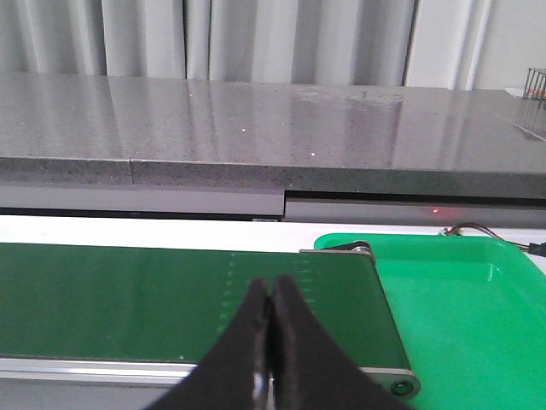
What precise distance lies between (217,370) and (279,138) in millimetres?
648

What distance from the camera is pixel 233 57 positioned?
1.144m

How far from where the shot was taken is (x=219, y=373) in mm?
69

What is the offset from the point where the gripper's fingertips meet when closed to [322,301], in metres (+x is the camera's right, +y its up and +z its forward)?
(0.044, -0.062, 0.257)

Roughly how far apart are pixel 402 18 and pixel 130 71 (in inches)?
29.07

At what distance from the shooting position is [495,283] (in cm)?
51.5

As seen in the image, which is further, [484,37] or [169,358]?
[484,37]

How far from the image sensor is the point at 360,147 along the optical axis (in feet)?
2.223

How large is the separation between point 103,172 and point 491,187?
55.3cm

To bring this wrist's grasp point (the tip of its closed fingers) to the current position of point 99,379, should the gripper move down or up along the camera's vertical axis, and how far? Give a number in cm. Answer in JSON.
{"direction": "down", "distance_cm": 10.3}

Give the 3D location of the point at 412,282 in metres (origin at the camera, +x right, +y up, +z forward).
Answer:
(0.173, -0.106, 0.512)

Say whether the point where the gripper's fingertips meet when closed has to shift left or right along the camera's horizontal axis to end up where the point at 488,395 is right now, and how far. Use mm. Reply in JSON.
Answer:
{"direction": "right", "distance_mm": 185}

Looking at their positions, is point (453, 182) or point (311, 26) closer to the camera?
point (453, 182)

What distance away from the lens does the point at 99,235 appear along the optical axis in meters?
0.592

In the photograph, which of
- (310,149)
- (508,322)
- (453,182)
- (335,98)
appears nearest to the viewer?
(508,322)

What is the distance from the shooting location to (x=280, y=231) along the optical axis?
2.026ft

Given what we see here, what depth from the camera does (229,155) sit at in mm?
625

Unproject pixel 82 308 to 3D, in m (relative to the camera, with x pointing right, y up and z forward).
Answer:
(-0.158, -0.095, 0.356)

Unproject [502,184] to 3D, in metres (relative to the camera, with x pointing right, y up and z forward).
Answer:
(0.331, 0.015, 0.603)

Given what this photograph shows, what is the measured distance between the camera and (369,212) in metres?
0.638

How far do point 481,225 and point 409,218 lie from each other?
0.105m

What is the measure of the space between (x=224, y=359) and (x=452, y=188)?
598 mm

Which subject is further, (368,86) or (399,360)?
(368,86)

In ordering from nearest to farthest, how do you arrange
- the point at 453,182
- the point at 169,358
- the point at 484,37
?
the point at 169,358
the point at 453,182
the point at 484,37

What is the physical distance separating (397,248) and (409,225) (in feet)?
0.379

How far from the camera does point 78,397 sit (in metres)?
0.322

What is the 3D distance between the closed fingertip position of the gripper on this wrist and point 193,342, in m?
0.234
